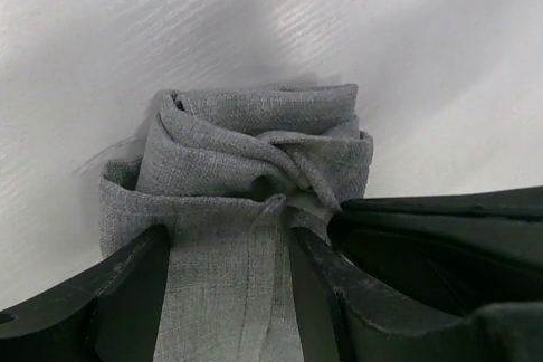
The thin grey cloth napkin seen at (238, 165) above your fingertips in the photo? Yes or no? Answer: Yes.
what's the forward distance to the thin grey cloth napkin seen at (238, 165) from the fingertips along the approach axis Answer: Approx. 0.4 inches.
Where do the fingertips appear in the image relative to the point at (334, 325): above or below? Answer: Above.
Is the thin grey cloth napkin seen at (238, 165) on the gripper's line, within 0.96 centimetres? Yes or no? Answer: No
